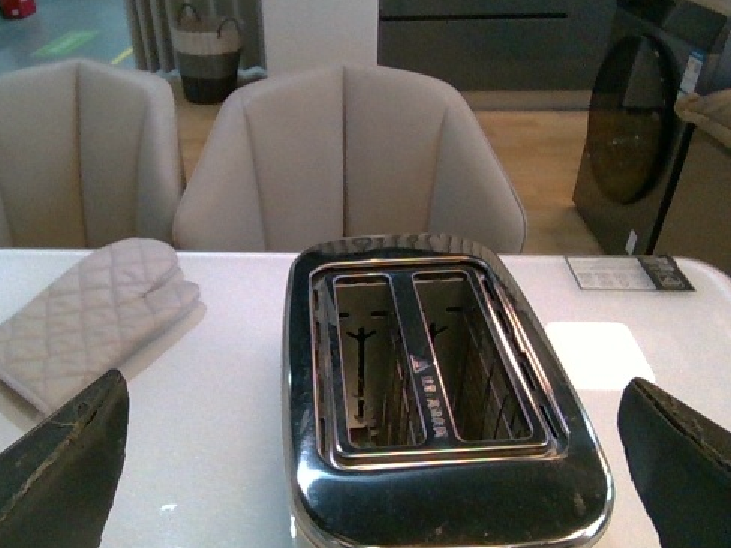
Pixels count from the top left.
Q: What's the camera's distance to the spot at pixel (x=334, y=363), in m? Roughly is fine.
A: 0.33 m.
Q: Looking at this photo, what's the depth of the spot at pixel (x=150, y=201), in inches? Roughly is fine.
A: 34 in.
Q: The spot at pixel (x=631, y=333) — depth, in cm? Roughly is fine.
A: 66 cm.
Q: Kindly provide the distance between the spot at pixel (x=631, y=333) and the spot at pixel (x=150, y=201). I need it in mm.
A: 661 mm.
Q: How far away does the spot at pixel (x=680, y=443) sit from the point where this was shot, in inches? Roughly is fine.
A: 3 in.
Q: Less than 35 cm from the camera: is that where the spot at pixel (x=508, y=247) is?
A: No.
